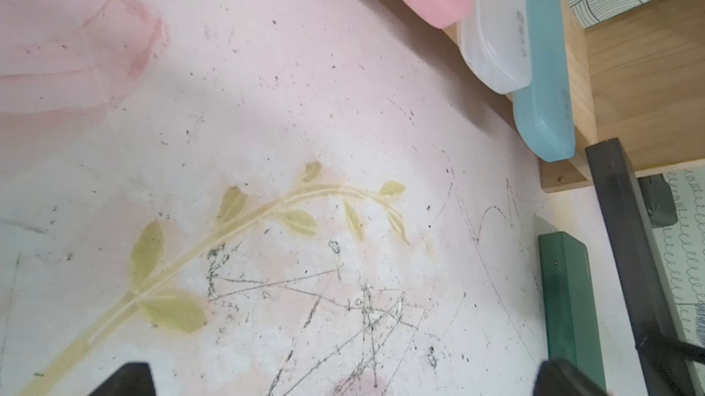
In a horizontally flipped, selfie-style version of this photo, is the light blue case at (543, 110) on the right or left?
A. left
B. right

A

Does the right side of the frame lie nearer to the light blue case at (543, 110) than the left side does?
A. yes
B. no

A

